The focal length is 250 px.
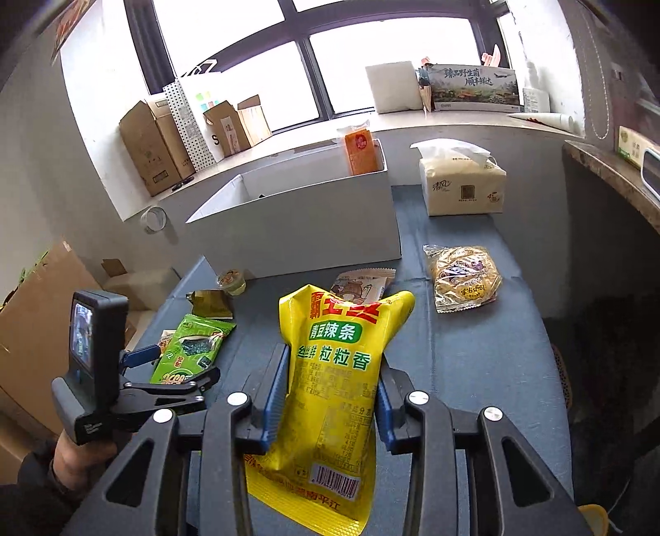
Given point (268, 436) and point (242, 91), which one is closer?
point (268, 436)

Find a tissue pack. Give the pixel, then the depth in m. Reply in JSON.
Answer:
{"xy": [462, 188], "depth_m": 0.327}

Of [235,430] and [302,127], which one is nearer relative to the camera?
[235,430]

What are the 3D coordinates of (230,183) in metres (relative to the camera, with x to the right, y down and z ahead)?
(-0.185, -0.198, 0.441)

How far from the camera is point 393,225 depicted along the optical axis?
0.291 meters

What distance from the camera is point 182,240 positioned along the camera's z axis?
0.745m

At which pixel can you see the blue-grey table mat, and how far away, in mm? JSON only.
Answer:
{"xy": [474, 371], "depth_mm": 185}

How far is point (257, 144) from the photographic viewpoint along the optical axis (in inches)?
32.37

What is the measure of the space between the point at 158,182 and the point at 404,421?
1123 millimetres

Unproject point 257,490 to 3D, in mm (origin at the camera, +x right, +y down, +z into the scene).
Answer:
(-28, 84, 76)

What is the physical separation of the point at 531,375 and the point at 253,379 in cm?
22.5

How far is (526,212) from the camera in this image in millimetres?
435

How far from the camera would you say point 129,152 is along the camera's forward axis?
712mm

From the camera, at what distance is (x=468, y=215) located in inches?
14.00

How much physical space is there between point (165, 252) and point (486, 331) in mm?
976

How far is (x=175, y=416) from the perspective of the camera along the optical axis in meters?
0.063

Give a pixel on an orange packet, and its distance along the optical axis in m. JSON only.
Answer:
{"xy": [363, 153], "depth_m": 0.381}

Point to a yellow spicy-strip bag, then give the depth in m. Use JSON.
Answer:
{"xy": [334, 371], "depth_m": 0.092}

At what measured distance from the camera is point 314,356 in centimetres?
9.8

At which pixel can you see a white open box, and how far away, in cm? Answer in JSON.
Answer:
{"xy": [297, 223], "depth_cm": 30.6}

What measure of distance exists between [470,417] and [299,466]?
63 mm

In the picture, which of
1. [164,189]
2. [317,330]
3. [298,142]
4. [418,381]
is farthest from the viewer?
[164,189]
